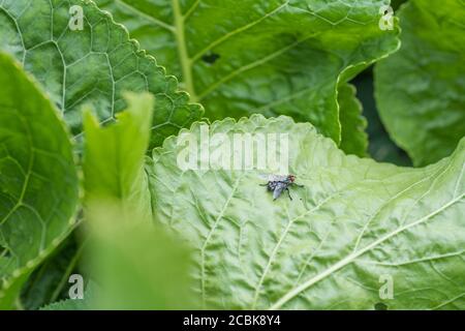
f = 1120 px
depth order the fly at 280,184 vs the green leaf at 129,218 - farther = The fly
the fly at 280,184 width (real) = 0.6 cm
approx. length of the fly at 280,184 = 1.2 cm
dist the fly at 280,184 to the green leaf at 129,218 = 7.0 cm
